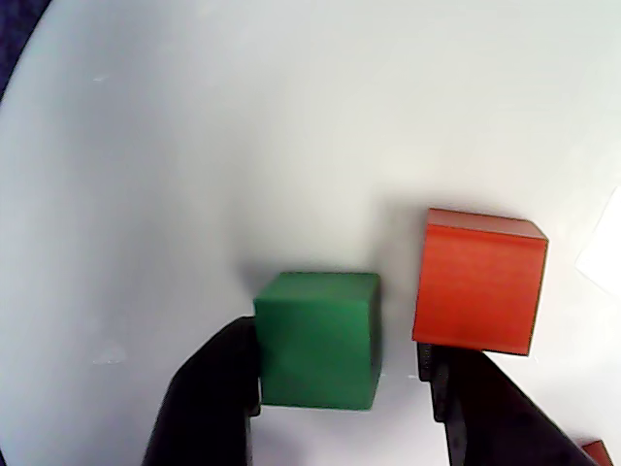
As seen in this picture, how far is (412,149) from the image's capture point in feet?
0.359

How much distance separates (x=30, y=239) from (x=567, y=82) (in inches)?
5.61

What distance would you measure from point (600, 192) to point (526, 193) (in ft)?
0.059

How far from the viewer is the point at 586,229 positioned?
10.7 cm

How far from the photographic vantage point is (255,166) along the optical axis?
0.372ft

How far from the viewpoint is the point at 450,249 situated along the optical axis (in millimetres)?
93

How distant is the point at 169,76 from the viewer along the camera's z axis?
113 millimetres

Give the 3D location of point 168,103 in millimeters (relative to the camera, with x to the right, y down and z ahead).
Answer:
(-42, -29, 114)

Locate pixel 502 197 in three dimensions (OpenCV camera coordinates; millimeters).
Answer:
(32, -7, 109)

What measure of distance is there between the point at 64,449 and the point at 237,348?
9.5 cm

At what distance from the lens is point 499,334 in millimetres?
92

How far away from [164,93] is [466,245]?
0.248ft

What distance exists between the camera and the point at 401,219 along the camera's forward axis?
0.112 metres

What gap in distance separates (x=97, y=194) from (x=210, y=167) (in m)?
0.032

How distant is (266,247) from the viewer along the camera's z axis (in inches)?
4.55

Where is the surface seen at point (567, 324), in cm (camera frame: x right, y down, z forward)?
(4.9, 2.2, 11.0)

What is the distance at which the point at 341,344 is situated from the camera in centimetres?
9.9
